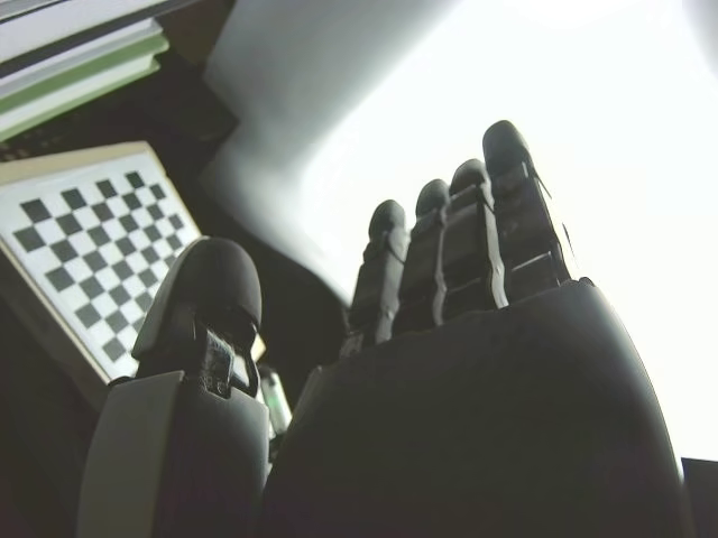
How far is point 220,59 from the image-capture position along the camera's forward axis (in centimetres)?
45.0

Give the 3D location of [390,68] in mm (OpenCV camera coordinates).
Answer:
(7, -223, 378)

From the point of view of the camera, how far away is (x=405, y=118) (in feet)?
1.332

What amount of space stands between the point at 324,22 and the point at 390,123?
0.118 meters

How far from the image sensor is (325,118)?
1.465 ft

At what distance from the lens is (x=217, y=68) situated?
461 millimetres

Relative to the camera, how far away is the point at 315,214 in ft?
1.861

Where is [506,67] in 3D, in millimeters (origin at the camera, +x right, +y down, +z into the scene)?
(111, -199, 335)

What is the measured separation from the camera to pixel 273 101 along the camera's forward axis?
0.460 metres

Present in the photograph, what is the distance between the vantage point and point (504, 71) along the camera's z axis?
33.7cm

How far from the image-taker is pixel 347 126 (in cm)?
44.3

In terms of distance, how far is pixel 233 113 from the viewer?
1.602 ft

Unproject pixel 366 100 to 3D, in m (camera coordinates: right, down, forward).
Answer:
(-0.020, -0.207, 0.411)
